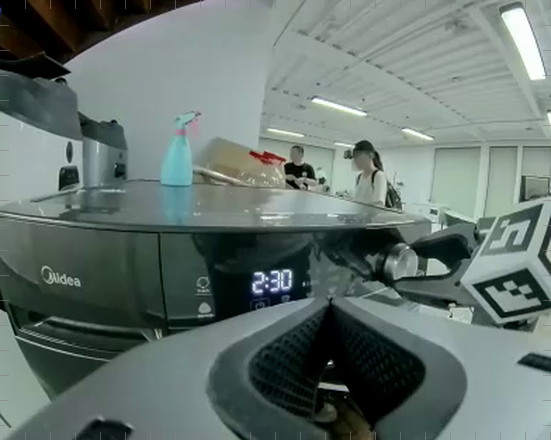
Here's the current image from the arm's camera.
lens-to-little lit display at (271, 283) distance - 21.2 centimetres
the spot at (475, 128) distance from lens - 306.1 centimetres
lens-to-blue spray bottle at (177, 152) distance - 53.4 centimetres
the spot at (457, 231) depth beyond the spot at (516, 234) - 10.8 centimetres
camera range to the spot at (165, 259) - 18.3 centimetres
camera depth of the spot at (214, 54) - 138.7 centimetres
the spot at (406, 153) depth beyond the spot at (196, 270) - 426.5 centimetres
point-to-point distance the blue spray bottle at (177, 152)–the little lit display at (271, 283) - 46.9 centimetres
